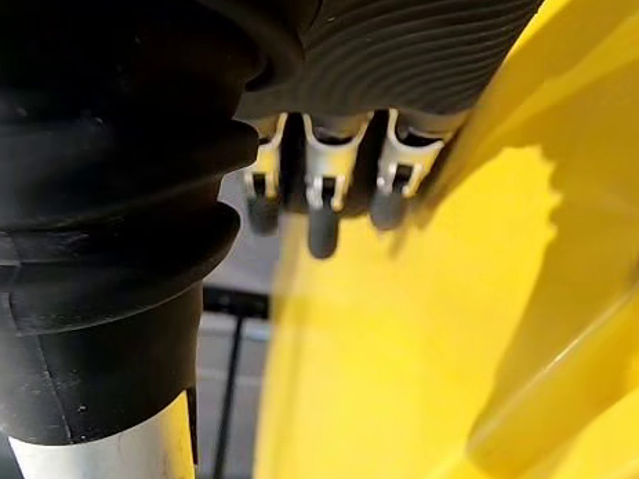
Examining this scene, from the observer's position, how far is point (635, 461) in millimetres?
67

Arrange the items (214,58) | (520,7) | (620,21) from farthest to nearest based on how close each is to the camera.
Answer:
(620,21) > (520,7) > (214,58)

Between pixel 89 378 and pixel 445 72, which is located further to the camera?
pixel 445 72

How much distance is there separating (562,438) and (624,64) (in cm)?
8.2

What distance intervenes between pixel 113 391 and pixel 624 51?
12.8cm

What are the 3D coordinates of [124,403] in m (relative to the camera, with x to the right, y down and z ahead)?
(-0.034, 0.029, 0.067)

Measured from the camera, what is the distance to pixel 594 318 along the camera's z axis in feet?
0.302

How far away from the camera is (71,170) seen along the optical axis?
47 mm

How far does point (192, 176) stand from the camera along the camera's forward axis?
5.7cm

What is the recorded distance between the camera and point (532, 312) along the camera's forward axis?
0.110m

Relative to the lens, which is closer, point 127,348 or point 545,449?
point 127,348

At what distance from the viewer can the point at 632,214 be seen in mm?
91

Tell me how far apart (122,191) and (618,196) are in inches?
3.88

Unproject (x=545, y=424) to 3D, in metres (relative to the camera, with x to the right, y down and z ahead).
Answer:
(0.049, 0.040, 0.094)

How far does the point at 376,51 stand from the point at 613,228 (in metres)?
0.062

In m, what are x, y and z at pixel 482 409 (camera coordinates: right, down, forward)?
(0.042, 0.044, 0.110)

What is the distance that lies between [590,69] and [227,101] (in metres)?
0.098

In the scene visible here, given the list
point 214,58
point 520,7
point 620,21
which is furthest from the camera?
point 620,21

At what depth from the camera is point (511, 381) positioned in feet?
0.349

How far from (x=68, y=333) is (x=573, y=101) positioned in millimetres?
129

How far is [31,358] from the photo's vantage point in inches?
2.27

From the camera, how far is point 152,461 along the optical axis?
76mm
